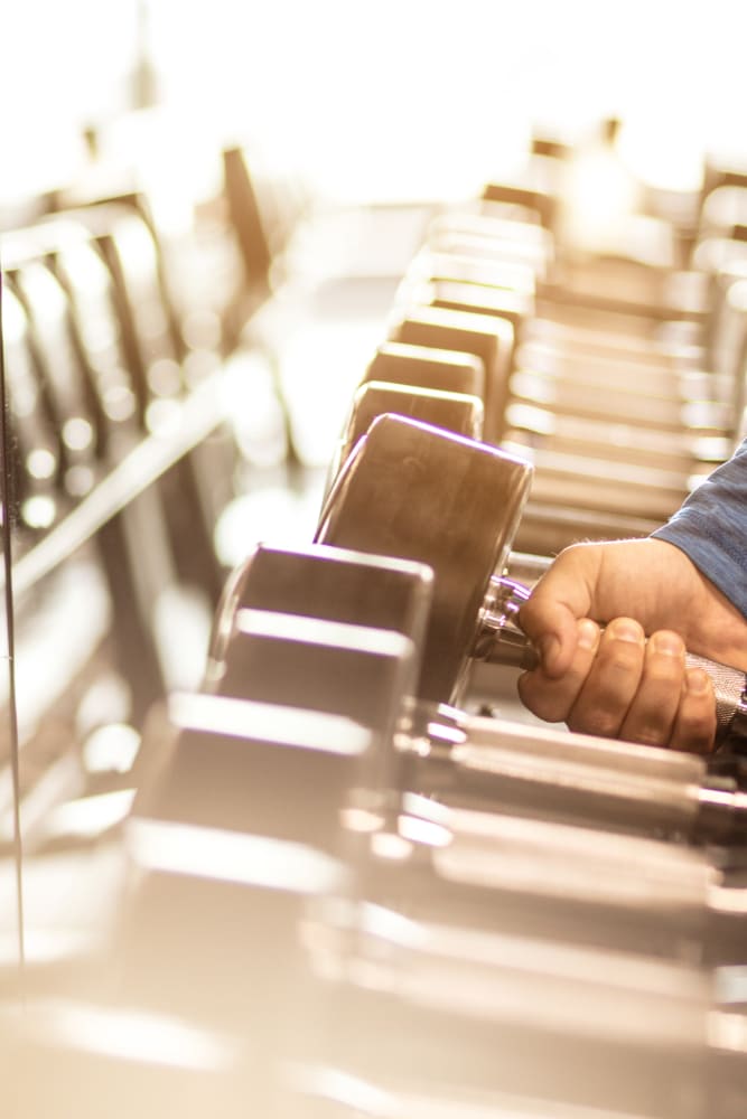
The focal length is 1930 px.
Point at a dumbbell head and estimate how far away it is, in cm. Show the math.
Position in the image: (432, 525)
Opposite edges: (401, 417), (457, 695)
Size in the image = √((457 − 401)² + (695 − 417)²) = 284 px
Real size ≈ 16.0 cm
Depth = focal length × real size / size in the image = 1930 × 16.0 / 284 = 108.7 cm
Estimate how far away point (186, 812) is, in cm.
75.7
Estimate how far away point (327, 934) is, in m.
0.730
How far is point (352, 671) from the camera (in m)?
0.834
